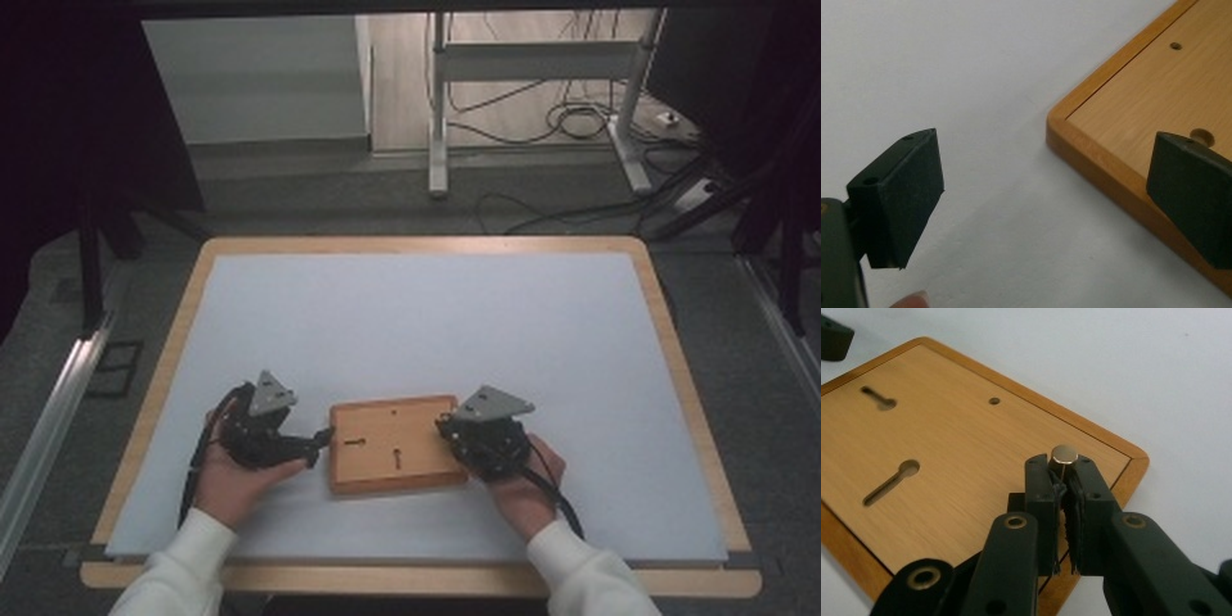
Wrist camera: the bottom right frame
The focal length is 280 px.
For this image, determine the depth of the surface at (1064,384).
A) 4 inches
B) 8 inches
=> B
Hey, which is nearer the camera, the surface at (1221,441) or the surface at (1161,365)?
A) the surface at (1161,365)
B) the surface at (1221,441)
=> B
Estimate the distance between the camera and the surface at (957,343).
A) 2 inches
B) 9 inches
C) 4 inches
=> B
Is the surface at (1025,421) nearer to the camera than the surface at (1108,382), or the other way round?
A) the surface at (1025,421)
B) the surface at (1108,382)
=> A
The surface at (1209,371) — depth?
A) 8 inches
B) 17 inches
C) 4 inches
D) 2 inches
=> A
